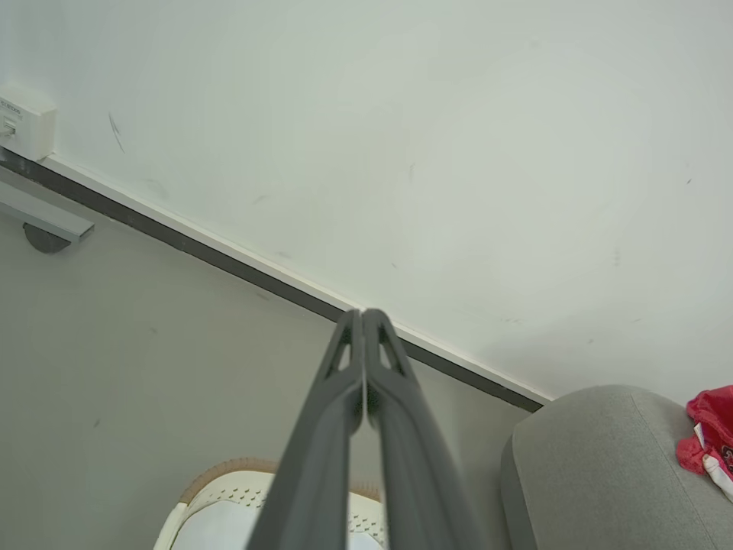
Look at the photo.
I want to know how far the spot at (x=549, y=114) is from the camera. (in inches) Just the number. 22.6
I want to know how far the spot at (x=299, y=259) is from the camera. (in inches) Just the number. 29.3
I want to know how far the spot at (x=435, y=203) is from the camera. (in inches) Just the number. 26.1
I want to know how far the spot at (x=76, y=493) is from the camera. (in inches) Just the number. 15.4
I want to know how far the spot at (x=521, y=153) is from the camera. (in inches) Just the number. 24.0
